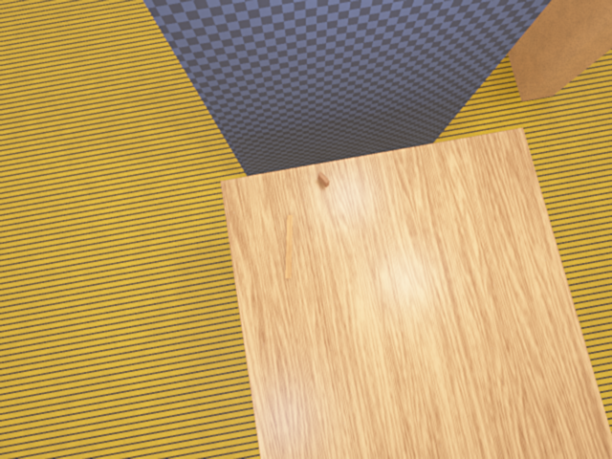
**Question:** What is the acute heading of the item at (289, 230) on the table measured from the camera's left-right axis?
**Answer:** 89 deg.

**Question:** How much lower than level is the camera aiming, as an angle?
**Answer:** 81 deg.

